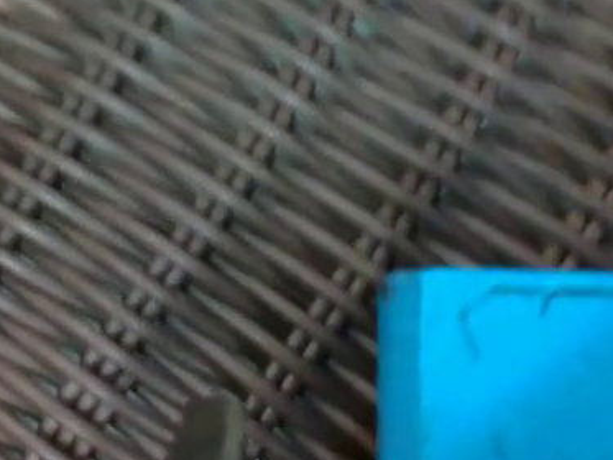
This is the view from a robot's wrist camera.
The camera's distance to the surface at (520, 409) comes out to 0.115 metres.
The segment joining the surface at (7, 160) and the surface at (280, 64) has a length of 0.044 metres.
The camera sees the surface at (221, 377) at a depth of 0.146 metres.
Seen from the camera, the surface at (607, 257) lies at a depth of 0.147 metres.
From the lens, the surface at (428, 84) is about 0.148 metres away.
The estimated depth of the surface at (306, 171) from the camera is 0.148 metres.
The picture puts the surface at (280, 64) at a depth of 0.149 metres.
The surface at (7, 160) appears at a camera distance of 0.148 metres.
